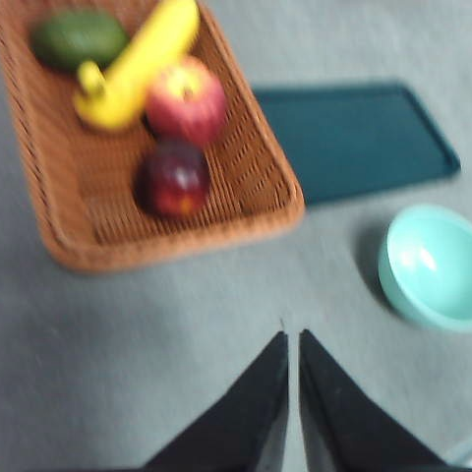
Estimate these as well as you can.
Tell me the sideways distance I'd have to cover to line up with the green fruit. Left: 19.0 cm.
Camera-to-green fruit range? 39.1 cm.
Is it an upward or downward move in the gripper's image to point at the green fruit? Up.
